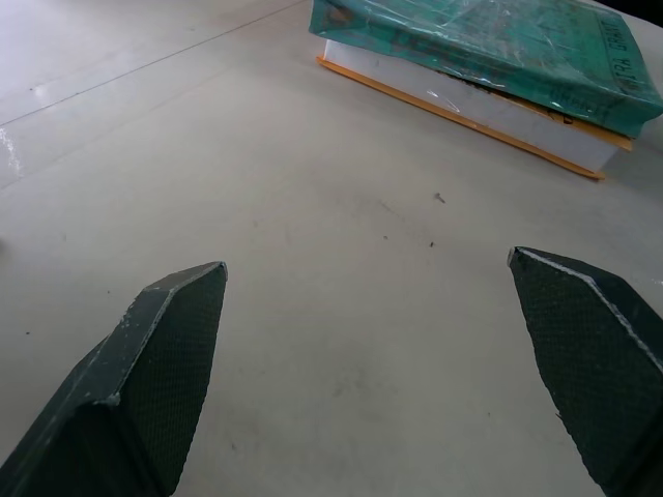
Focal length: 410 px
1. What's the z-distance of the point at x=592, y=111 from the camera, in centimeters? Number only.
25.3
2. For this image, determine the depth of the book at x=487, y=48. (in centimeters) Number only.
25.7
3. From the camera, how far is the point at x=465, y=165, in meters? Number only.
0.258
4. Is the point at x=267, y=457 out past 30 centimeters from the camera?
no
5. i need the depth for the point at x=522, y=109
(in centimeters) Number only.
26.5
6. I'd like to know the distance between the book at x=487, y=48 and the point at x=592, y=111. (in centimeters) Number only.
7.6
